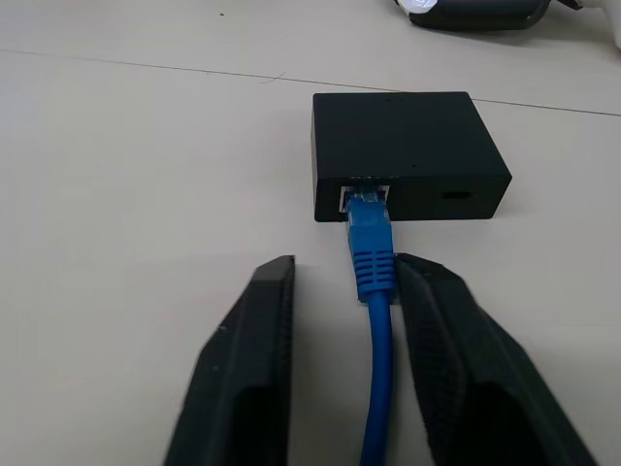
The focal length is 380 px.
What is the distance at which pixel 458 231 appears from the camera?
0.121 meters

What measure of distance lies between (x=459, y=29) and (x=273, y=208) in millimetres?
173

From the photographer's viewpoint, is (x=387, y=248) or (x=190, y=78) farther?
(x=190, y=78)

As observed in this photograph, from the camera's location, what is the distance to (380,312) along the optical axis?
0.095 m

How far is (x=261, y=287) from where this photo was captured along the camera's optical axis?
0.077 meters

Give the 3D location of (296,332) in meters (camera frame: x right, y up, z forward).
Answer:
(-0.002, -0.026, 0.098)

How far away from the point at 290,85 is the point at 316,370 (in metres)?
0.138

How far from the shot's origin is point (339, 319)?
10.0 centimetres

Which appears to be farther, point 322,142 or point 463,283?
point 322,142

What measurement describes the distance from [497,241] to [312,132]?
0.069 m

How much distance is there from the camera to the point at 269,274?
0.273 ft

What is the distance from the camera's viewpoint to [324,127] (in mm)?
125

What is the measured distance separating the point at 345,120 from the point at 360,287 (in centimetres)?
5.9

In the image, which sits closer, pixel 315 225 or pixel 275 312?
pixel 275 312

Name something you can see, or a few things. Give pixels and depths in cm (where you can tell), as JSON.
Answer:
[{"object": "small black box", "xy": [408, 146], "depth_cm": 11.9}, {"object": "blue Ethernet cable", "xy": [373, 290]}]

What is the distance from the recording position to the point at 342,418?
0.085 meters

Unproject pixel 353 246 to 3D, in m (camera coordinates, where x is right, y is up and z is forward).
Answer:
(0.013, -0.004, 0.105)

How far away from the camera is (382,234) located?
0.347 ft
